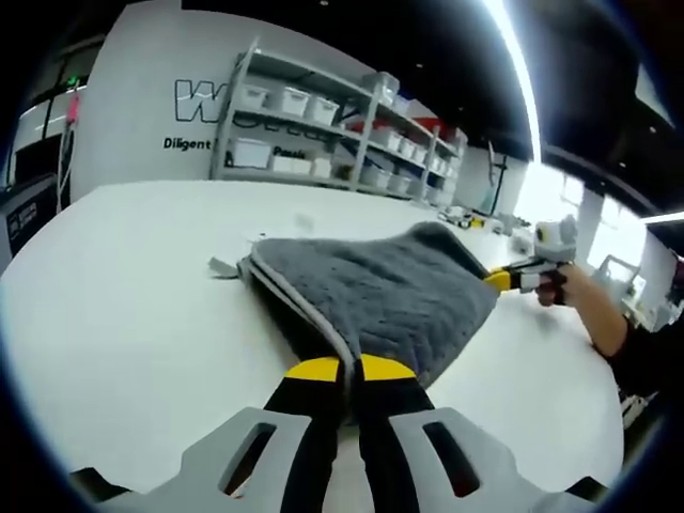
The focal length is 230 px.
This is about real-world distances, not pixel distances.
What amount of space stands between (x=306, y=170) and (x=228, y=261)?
2.391 metres

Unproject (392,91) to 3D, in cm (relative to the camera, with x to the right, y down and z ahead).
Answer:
(61.1, -214.2, 235.3)

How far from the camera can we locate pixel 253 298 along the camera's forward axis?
185mm

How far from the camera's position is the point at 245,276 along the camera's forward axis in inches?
8.03

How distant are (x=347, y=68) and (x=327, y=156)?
4.705ft

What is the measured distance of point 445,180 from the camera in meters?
4.328

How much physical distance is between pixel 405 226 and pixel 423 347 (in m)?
0.550

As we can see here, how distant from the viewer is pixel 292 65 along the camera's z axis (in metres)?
1.515

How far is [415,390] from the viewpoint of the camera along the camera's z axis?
0.252ft

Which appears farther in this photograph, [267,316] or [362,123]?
[362,123]

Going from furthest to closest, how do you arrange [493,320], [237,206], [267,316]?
[237,206]
[493,320]
[267,316]

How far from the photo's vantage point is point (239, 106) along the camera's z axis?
4.675ft

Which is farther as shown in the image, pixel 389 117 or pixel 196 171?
pixel 389 117

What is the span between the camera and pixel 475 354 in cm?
17.6

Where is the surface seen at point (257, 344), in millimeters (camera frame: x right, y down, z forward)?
(-61, 62, 140)

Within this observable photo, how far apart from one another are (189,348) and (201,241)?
187mm

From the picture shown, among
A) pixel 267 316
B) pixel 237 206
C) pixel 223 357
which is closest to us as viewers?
pixel 223 357

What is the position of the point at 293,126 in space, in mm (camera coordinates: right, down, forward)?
(-633, -1553, 2373)

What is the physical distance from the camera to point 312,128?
2535 millimetres

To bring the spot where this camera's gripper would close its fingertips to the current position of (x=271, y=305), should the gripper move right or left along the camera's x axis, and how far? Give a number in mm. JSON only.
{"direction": "left", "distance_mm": 59}

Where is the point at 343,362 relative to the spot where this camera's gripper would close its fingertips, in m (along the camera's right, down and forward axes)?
(0.001, 0.002, -0.022)

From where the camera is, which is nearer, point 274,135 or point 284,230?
point 284,230

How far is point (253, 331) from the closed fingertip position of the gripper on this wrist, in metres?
0.070

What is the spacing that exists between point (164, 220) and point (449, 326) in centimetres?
41.9

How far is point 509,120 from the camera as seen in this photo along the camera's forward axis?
2.852 metres

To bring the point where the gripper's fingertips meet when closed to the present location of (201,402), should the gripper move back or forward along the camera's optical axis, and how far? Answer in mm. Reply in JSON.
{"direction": "back", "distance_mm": 39}

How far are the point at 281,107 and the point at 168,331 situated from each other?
204.2 centimetres
